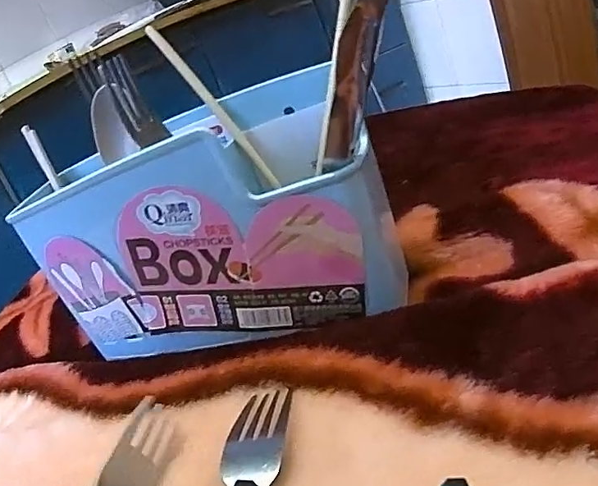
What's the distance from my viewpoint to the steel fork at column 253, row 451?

16.8 centimetres.

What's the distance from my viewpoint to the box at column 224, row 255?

22.1 centimetres.

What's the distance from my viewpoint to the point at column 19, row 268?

73.7 centimetres.

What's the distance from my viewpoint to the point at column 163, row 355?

26.0 centimetres.

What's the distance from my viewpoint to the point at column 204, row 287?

23.2 centimetres.

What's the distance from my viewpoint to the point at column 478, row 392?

16.1 centimetres.

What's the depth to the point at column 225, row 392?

21.0 centimetres.

